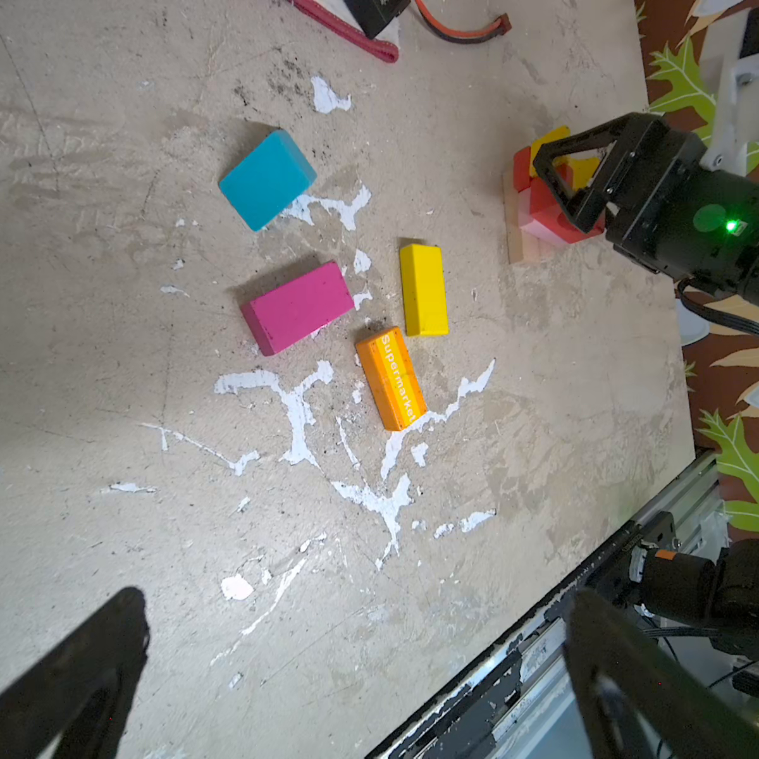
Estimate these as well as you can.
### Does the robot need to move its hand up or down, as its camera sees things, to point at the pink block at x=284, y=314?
Up.

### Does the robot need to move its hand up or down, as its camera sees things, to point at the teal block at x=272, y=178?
Up.

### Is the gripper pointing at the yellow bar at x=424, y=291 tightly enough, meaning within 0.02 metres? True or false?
False.

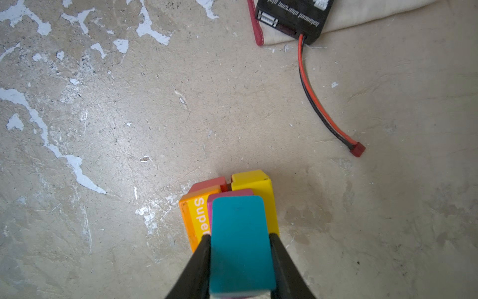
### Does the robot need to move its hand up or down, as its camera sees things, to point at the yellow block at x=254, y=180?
Up.

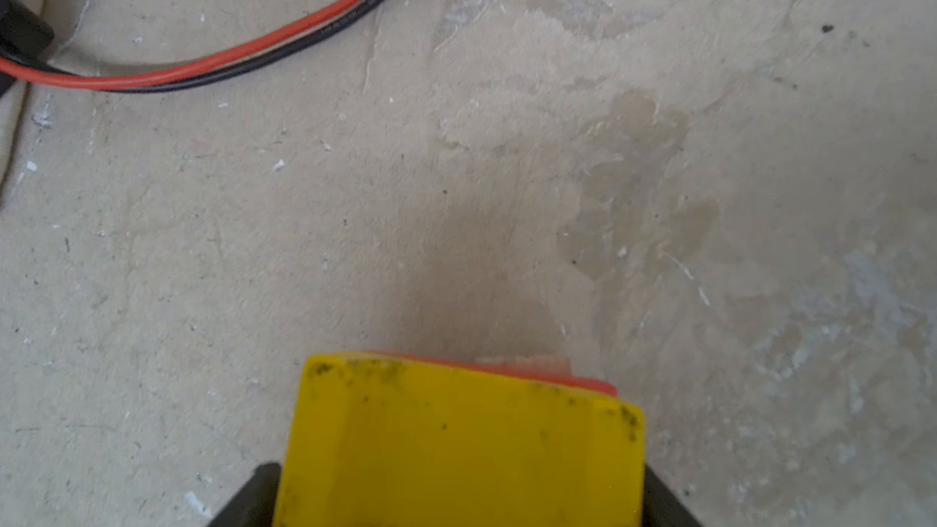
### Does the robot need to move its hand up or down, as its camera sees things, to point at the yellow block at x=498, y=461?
Up.

